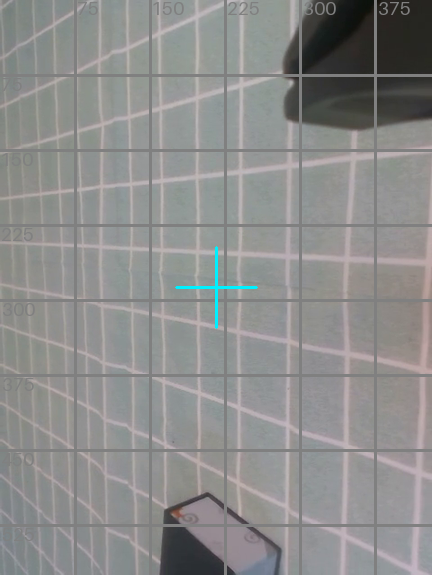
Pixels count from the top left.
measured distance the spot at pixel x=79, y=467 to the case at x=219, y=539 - 22.9 cm
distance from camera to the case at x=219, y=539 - 32.7 cm
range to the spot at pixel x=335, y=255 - 27.5 cm
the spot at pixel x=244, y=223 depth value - 32.3 cm
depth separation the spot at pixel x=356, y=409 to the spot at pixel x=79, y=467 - 24.0 cm
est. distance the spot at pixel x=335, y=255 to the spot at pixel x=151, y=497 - 25.7 cm
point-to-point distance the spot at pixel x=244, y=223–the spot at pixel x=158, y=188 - 9.1 cm
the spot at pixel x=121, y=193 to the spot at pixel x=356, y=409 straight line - 24.8 cm
